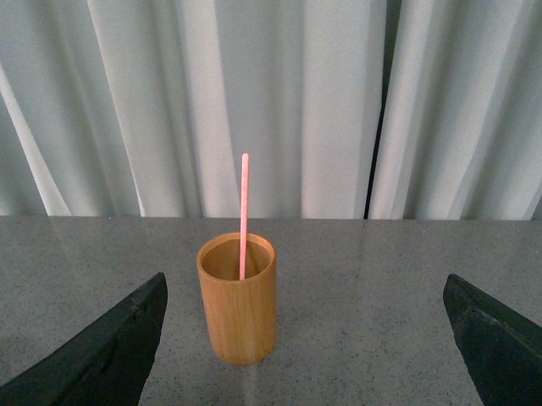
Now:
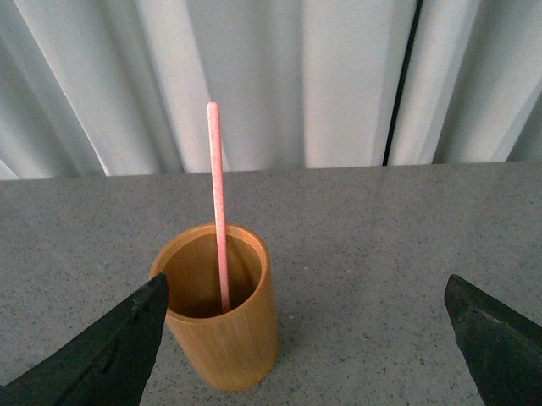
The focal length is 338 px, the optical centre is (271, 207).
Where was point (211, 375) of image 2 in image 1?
[228, 342]
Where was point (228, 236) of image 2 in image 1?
[247, 239]
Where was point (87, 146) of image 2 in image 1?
[129, 193]
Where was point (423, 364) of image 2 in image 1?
[386, 352]
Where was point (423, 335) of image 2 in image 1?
[387, 333]
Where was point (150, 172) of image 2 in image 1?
[177, 215]
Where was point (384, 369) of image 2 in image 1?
[357, 354]
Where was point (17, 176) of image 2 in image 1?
[70, 213]
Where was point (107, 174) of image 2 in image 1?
[143, 215]
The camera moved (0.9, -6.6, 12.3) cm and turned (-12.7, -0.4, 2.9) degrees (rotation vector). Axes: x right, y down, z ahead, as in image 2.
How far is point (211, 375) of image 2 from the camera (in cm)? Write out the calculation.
Same point in image 1: (228, 342)
Lens distortion: small
With the camera's turn undone = (228, 342) rotated by (12.7, 0.4, -2.9) degrees = (238, 263)
Parallax in y = 263 - 375 = -112 px
Pixels from centre = 263 - 207 = 56 px
Depth = (focal length * move down - pixels from centre * move ahead) / parallax = (338 * (-6.6) - 56 * 12.3) / (-112) = (-2230.8 - 688.8) / (-112) = -2919.6 / (-112) = 26.1 cm
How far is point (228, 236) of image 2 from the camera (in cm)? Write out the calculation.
Same point in image 1: (247, 239)
Lens distortion: small
With the camera's turn undone = (247, 239) rotated by (12.7, 0.4, -2.9) degrees = (249, 165)
Parallax in y = 165 - 236 = -71 px
Pixels from centre = 165 - 207 = -42 px
Depth = (focal length * move down - pixels from centre * move ahead) / parallax = (338 * (-6.6) - (-42) * 12.3) / (-71) = (-2230.8 - (-516.6)) / (-71) = -1714.2 / (-71) = 24.1 cm
